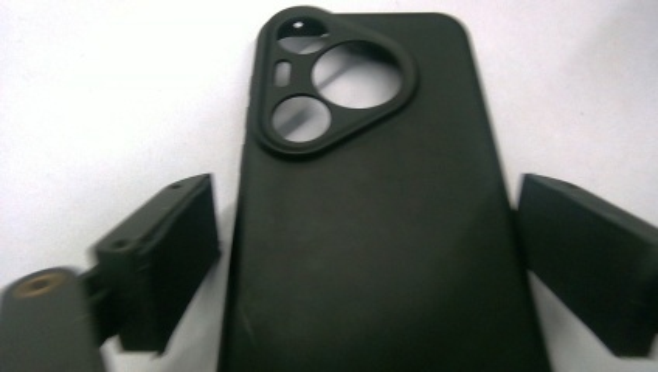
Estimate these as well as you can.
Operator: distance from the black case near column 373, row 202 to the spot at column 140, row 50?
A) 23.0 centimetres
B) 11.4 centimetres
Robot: B
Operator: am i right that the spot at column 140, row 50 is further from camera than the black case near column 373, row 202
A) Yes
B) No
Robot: A
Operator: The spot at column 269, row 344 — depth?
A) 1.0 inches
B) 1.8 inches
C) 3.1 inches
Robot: C
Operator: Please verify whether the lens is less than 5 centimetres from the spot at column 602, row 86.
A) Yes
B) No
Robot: B
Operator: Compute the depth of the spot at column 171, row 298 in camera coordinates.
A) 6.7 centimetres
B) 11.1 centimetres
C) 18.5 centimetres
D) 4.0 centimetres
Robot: A
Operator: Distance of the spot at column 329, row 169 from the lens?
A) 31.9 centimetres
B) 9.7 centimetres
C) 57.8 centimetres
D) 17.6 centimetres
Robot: B
